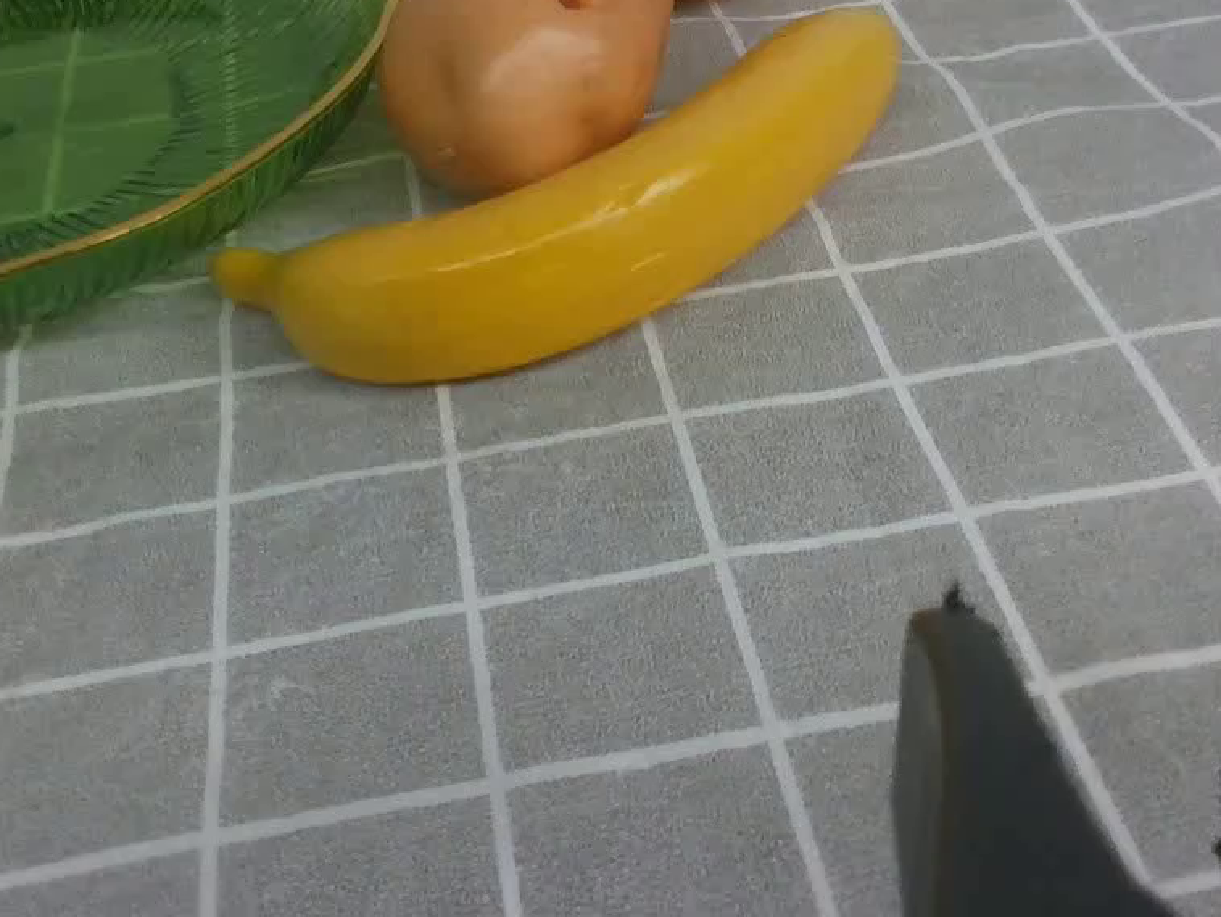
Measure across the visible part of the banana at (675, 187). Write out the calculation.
Physical size ≈ 15.3 cm
Endpoints: (292, 341), (886, 104)
Size in pixels = √((886 - 292)² + (341 - 104)²) = 640 px
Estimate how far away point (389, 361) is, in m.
0.313
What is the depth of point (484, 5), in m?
0.338
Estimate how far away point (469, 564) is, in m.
0.281
